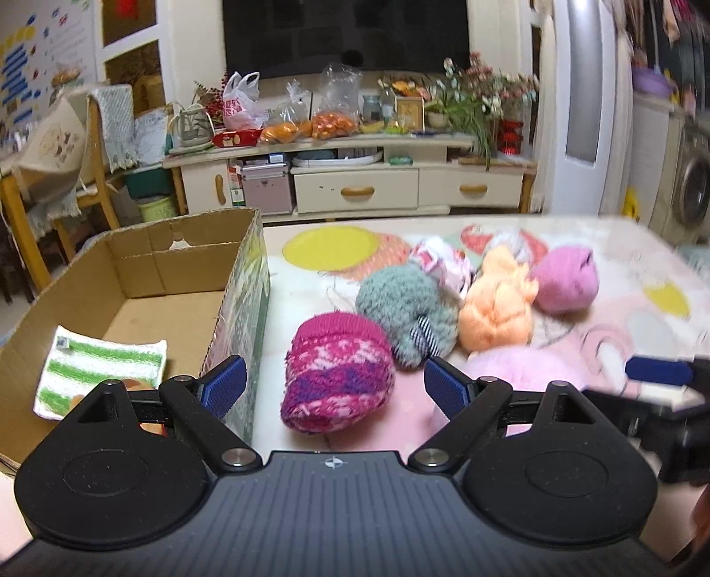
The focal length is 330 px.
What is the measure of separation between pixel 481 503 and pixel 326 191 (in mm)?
1326

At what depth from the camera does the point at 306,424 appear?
201 mm

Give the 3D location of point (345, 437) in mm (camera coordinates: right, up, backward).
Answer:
(12, -102, -227)

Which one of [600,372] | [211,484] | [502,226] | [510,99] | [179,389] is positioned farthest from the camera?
[510,99]

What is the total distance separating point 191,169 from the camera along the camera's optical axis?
53.89 inches

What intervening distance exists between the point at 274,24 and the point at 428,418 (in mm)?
1610

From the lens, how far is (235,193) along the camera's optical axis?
138.0 cm

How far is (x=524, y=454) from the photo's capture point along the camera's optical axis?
56 millimetres

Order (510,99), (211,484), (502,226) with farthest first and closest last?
(510,99) → (502,226) → (211,484)

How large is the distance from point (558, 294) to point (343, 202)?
3.588 ft

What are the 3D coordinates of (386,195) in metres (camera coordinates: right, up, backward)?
(0.221, 0.395, -1.267)

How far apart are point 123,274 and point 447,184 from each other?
1178 mm

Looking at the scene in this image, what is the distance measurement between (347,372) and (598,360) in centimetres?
25.9

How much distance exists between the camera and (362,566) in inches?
1.53

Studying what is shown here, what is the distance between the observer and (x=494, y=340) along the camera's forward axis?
10.44 inches

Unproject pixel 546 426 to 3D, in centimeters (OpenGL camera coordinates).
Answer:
(5.2, -3.1, -6.3)

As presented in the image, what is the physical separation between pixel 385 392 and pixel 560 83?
167.5 cm

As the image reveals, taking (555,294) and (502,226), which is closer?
(555,294)

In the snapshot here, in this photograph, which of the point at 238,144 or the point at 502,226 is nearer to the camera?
the point at 502,226

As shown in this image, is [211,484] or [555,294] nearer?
[211,484]

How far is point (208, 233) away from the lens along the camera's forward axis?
37.4 cm

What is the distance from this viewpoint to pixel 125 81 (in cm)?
135.4

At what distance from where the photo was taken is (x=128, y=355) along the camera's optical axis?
0.916 ft
